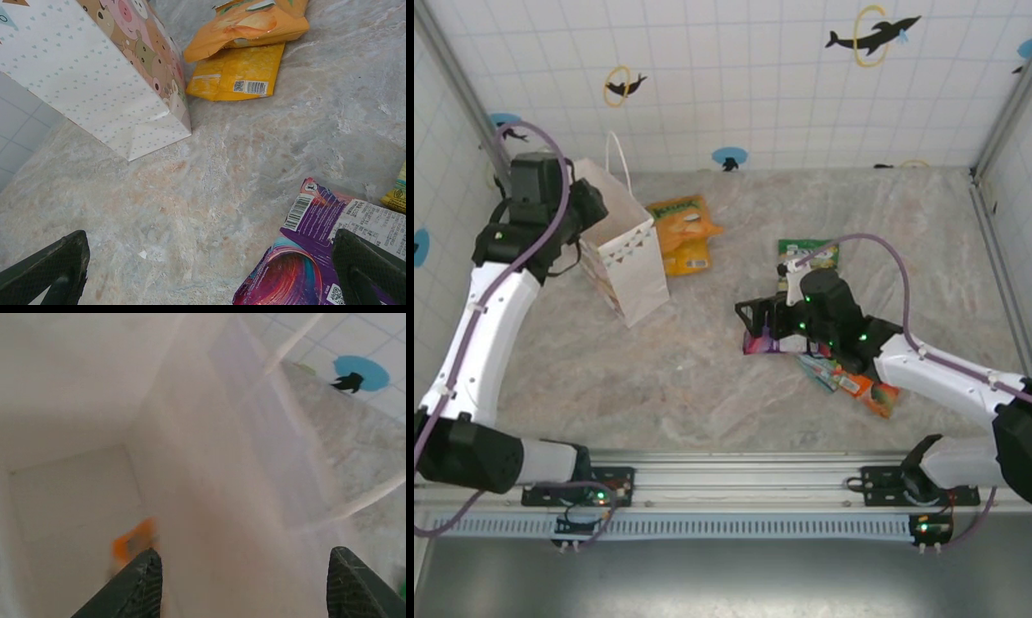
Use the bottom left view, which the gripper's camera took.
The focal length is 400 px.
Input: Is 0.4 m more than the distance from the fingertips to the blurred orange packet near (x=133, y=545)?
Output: yes
